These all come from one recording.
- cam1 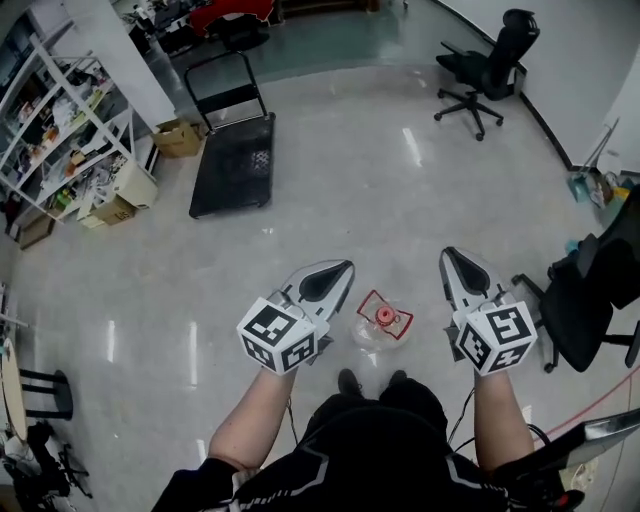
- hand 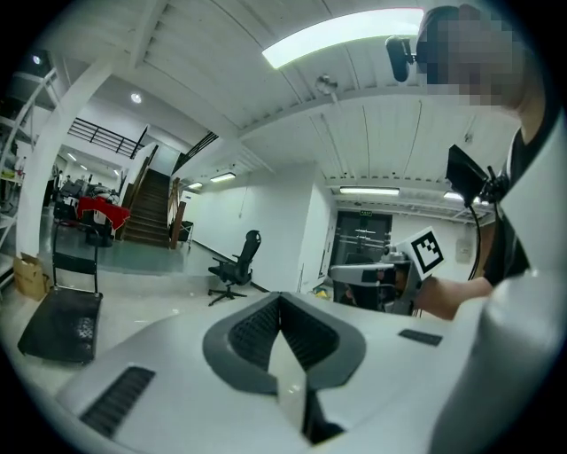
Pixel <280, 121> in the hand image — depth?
5.0 feet
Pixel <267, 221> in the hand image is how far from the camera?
9.6 feet
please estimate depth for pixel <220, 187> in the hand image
14.6 feet
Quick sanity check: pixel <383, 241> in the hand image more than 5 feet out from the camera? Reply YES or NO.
YES
